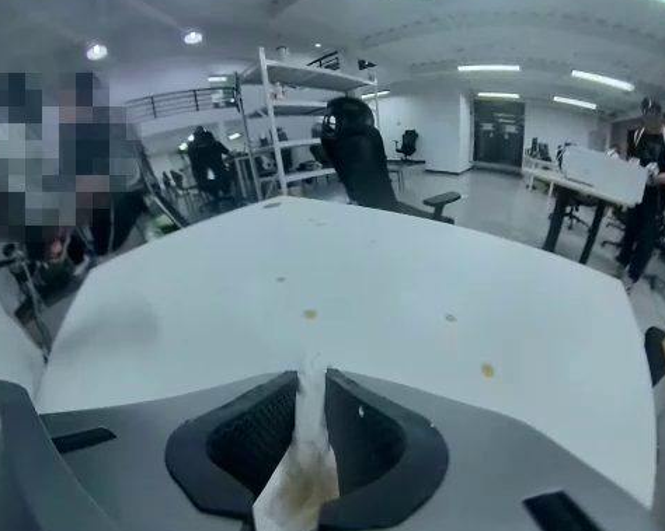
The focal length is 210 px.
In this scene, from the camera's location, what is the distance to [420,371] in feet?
0.419

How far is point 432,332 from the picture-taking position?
0.507 feet

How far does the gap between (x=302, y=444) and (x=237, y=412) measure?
0.187ft

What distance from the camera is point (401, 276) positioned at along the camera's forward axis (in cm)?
22.3

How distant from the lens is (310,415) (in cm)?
10.1

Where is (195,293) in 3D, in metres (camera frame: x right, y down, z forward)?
(-0.167, 0.034, 0.228)

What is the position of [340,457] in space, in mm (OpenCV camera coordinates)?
(6, 97, 85)

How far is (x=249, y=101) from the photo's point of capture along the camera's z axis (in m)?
1.982

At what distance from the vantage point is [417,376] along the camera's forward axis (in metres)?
0.125

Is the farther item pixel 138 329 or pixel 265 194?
pixel 265 194

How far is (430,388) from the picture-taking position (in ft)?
0.381

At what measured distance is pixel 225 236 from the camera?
391mm

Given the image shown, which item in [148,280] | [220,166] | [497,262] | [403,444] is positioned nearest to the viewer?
[403,444]

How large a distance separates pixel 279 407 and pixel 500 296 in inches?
8.33

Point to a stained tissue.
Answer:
(298, 479)

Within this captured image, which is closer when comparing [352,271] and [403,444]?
[403,444]

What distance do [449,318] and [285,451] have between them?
0.153m

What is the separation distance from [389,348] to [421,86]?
273.34 inches
